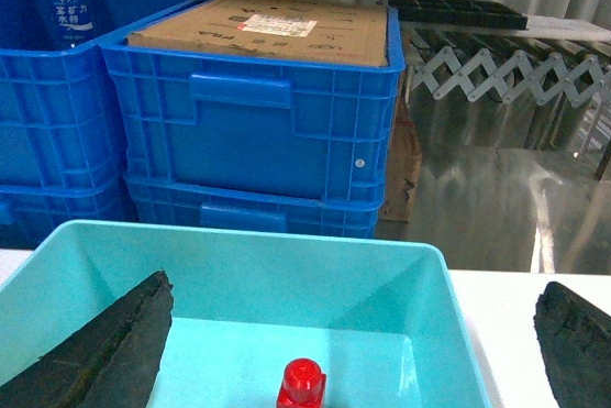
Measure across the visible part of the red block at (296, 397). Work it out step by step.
Physical span ≈ 3.0 cm
Opposite edges: (279, 395), (322, 401)
Apparent span = √((322 − 279)² + (401 − 395)²) = 43 px
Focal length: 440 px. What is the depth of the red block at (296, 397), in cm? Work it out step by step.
Depth = focal length × physical span ÷ apparent span = 440 × 3.0 ÷ 43 = 30.7 cm
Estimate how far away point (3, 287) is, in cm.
29.7
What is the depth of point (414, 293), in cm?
37.6
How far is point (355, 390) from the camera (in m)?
0.352
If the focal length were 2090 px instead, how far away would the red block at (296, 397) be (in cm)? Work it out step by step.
Depth = focal length × physical span ÷ apparent span = 2090 × 3.0 ÷ 43 = 145.8 cm
